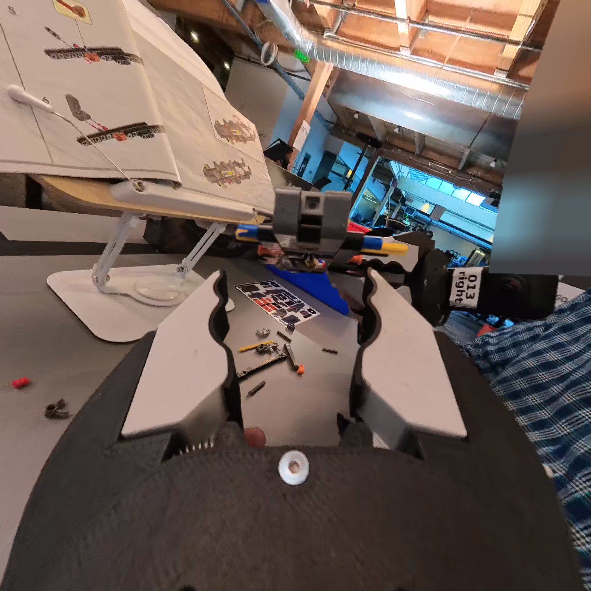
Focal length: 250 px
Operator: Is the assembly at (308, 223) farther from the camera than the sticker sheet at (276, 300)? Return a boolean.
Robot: False
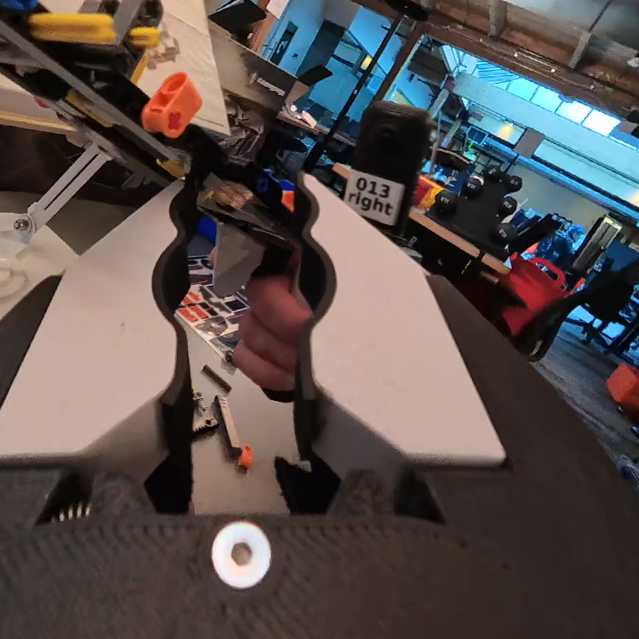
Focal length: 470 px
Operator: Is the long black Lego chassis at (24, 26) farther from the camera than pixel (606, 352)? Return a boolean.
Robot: False
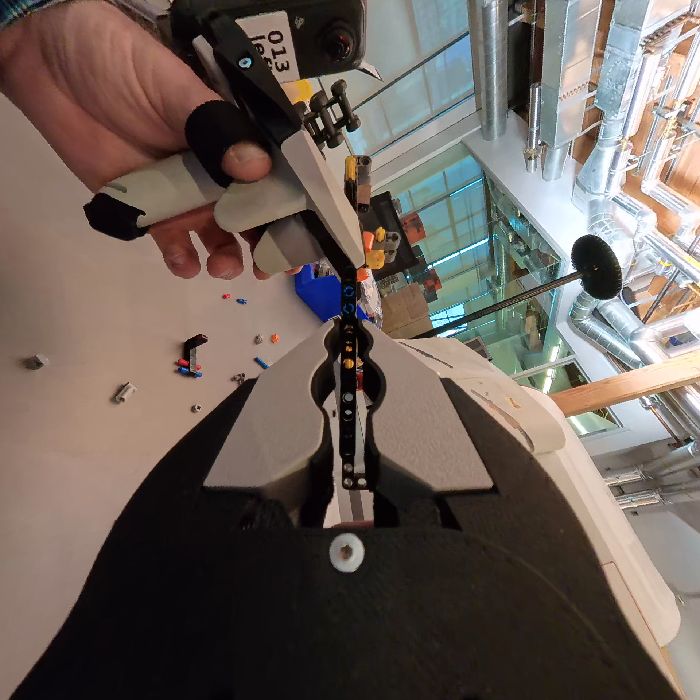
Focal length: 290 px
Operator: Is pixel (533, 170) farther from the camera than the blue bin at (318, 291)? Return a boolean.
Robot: True
